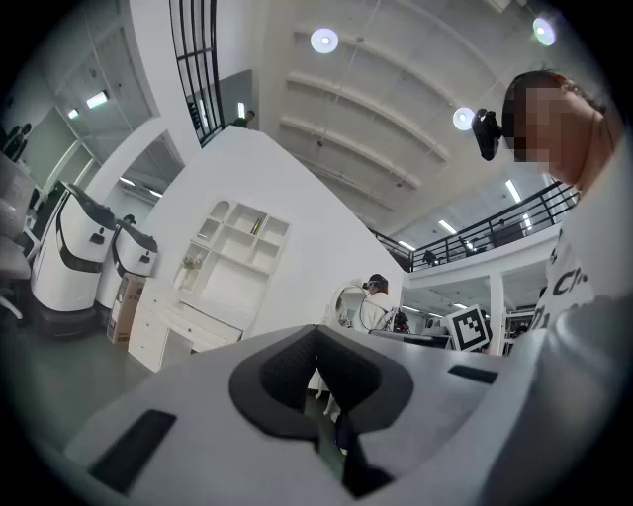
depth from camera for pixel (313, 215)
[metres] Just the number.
2.124
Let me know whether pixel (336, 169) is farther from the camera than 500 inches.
no
